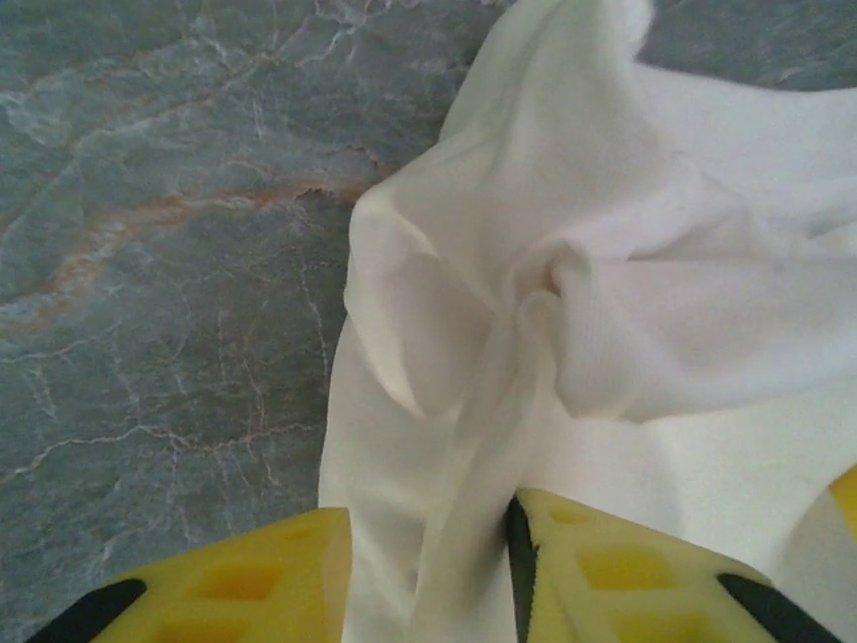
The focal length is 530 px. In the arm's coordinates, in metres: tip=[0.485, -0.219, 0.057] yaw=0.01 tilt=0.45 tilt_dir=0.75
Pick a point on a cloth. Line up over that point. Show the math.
Cloth: at (603, 288)
Going straight down, the gripper lands at: (398, 473)
Gap right in the picture ≈ 0.040 m
Gap up in the picture ≈ 0.039 m
Picture right, in the arm's axes = (cos(yaw), sin(yaw)) = (cos(0.01), sin(0.01)) = (1.000, 0.010)
Picture up, in the arm's axes = (-sin(yaw), cos(yaw)) = (-0.010, 1.000)
Move = gap right × picture right + gap up × picture up = 0.040 × (1.000, 0.010) + 0.039 × (-0.010, 1.000) = (0.040, 0.039) m
New position = tip + move = (0.485, -0.219) + (0.040, 0.039) = (0.525, -0.180) m
Length of the move = √(0.040² + 0.039²) = 0.056 m
Lined up to begin with (within 0.02 m)? 0.056 ≥ 0.02, so no
